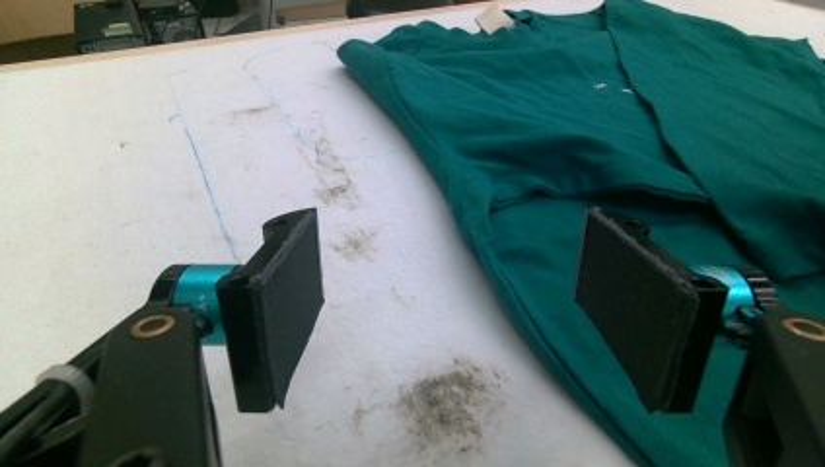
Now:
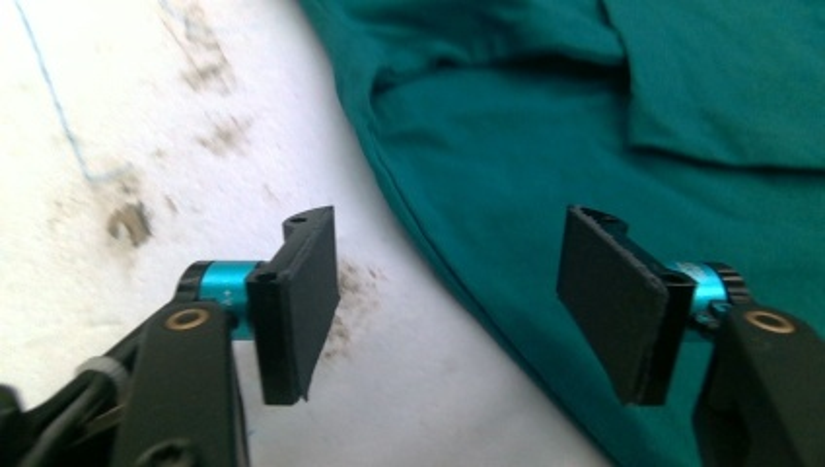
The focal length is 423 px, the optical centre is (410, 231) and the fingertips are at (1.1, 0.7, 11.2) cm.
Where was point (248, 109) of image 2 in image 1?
[372, 223]
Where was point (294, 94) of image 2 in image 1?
[410, 212]
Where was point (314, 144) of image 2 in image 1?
[431, 256]
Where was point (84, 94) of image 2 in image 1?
[237, 203]
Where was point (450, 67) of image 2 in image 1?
[543, 196]
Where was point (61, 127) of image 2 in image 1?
[220, 228]
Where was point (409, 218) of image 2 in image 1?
[530, 325]
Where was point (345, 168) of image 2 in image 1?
[461, 278]
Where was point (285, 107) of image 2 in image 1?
[403, 223]
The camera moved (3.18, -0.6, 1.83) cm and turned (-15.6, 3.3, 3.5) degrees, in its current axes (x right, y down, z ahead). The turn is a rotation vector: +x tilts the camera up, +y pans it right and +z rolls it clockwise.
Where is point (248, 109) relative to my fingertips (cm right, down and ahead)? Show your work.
Match in image 1: (372, 223)
Lens distortion: small
Corrected for the turn = (372, 223) rotated by (15.6, -3.3, -3.5) degrees = (341, 107)
Parallax in x = 341 − 248 = 93 px
Pixels from centre = 341 − 410 = -69 px
Depth = (focal length × move right − pixels from centre × move ahead) / parallax = (423 × 3.18 − (-69) × 1.83) / 93 = (1345.14 − (-126.27)) / 93 = 1471.41 / 93 = 15.8 cm
Right of the camera = (x − centre x) × depth / focal length = (248 − 410) × 15.8 / 423 = -6.1 cm
Down from the camera = (y − centre y) × depth / focal length = (109 − 231) × 15.8 / 423 = -4.6 cm
Offset = (right, down, depth) − fingertips = (-6.1, -4.6, 15.8) − (1.1, 0.7, 11.2) = (-7.2, -5.3, 4.6) cm
Between the fingers? no
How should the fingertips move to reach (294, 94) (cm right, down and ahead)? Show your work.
Match in image 1: (410, 212)
Lens distortion: small
Corrected for the turn = (410, 212) rotated by (15.6, -3.3, -3.5) degrees = (380, 93)
Parallax in x = 380 − 294 = 86 px
Pixels from centre = 380 − 410 = -30 px
Depth = (focal length × move right − pixels from centre × move ahead) / parallax = (423 × 3.18 − (-30) × 1.83) / 86 = (1345.14 − (-54.9)) / 86 = 1400.04 / 86 = 16.3 cm
Right of the camera = (x − centre x) × depth / focal length = (294 − 410) × 16.3 / 423 = -4.5 cm
Down from the camera = (y − centre y) × depth / focal length = (94 − 231) × 16.3 / 423 = -5.3 cm
Offset = (right, down, depth) − fingertips = (-4.5, -5.3, 16.3) − (1.1, 0.7, 11.2) = (-5.6, -6.0, 5.1) cm
Between the fingers? no
